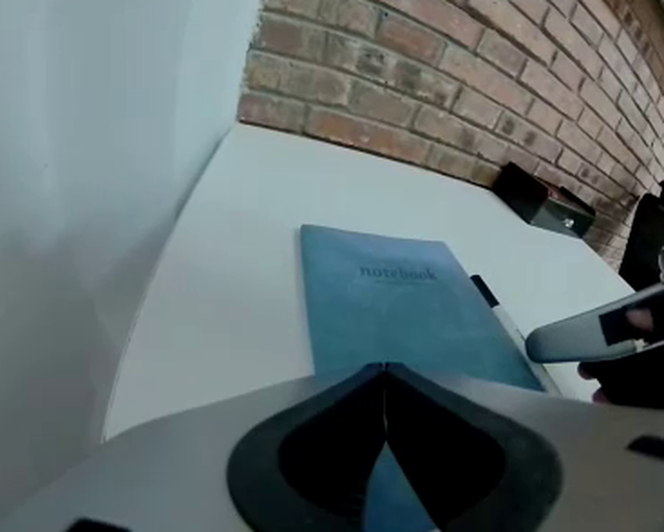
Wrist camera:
Prompt: Relative to the camera, is point x=579, y=395 farther off than point x=198, y=109? (yes/no)
Response: no

Prompt: which one closer to camera, point x=445, y=189 or point x=172, y=42?
Response: point x=172, y=42

Prompt: Which is nearer in depth, point x=216, y=303 or point x=601, y=288?
Response: point x=216, y=303

Prompt: What's the as-the-crow-flies distance from point x=172, y=42 to point x=601, y=288? A rough figure will do.
Response: about 65 cm

Prompt: Work out how far point x=599, y=330 is from the camera's viewpoint. A rough figure will do.
Response: about 11 cm

Prompt: what's the real distance point x=599, y=330 to point x=198, y=109
A rough figure will do.
Response: about 39 cm

